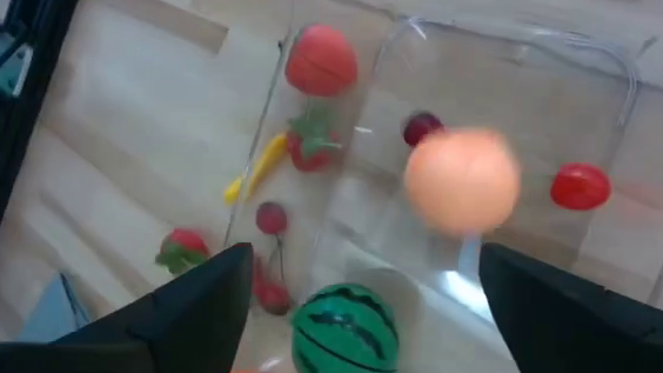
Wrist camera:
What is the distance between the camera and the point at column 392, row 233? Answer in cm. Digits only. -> 24.3
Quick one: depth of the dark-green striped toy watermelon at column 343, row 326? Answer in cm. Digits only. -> 18.9
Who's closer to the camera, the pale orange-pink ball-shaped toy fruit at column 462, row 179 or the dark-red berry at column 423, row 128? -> pale orange-pink ball-shaped toy fruit
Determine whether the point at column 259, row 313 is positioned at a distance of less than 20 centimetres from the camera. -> nope
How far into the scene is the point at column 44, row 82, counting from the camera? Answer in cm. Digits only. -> 40.5
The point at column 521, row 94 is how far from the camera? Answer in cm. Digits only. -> 21.6
